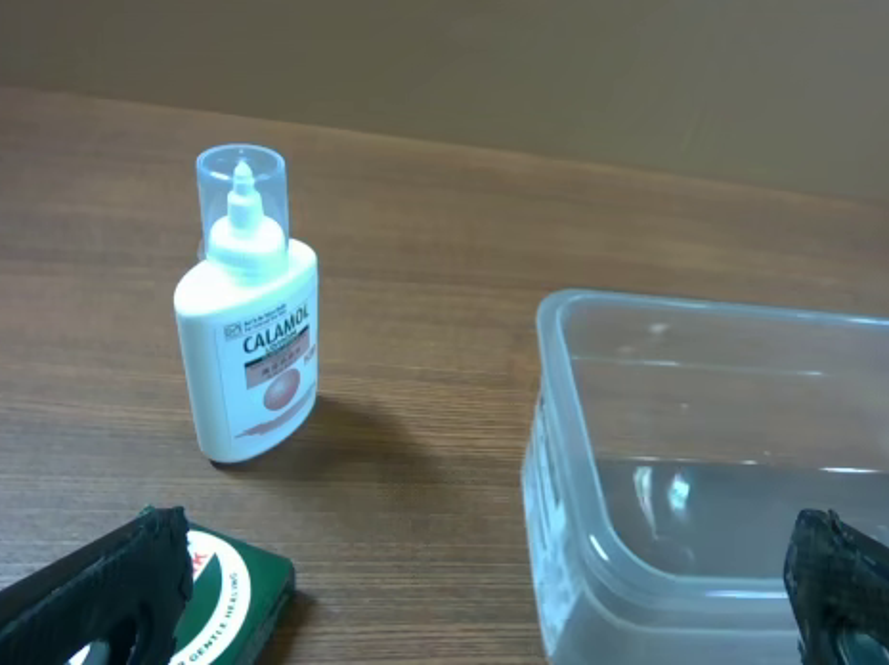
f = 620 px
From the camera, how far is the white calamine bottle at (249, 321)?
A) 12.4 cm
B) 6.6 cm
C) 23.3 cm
C)
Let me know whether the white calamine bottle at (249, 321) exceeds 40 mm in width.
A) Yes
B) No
A)
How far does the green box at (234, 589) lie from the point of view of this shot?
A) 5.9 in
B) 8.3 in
B)
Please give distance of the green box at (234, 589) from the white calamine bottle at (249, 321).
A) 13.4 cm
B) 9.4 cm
B)
